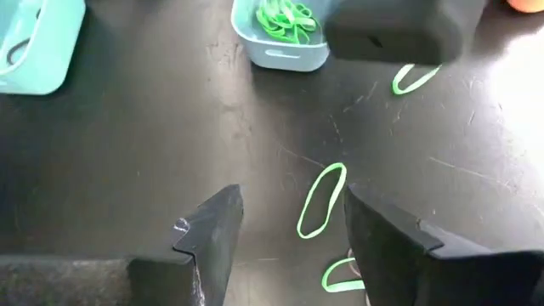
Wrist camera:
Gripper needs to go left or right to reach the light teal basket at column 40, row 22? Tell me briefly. Left, that's it.
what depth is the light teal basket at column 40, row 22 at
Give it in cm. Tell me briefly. 27.8 cm or so.
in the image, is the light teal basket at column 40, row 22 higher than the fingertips Yes.
